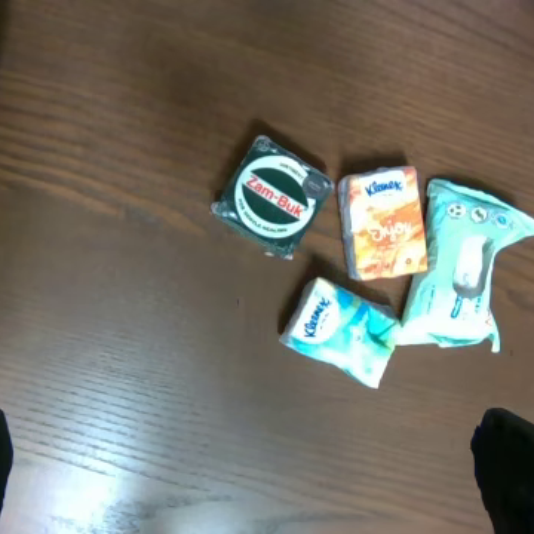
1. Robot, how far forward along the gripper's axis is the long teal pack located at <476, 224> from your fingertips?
244 millimetres
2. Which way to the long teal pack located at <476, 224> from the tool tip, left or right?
right
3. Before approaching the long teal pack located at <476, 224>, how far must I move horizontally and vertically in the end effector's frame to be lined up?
right: 167 millimetres / down: 48 millimetres
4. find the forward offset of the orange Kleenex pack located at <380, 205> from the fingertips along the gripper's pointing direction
243 millimetres
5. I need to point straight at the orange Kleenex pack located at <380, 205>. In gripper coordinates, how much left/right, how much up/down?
right: 97 millimetres / down: 34 millimetres
